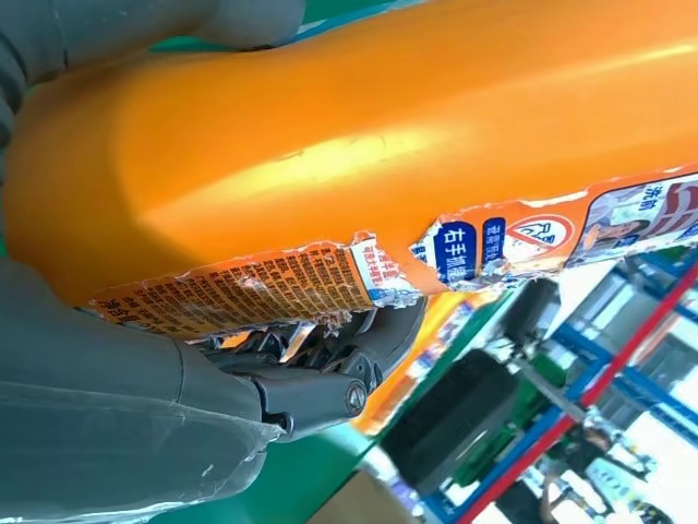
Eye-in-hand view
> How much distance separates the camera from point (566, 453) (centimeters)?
approx. 359.6 centimeters
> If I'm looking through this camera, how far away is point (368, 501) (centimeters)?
approx. 77.0 centimeters
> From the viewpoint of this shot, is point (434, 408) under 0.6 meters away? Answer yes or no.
no
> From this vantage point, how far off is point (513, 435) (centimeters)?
approx. 227.8 centimeters
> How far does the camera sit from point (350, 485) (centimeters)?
approx. 79.1 centimeters
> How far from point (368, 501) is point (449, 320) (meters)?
approx. 0.435 meters
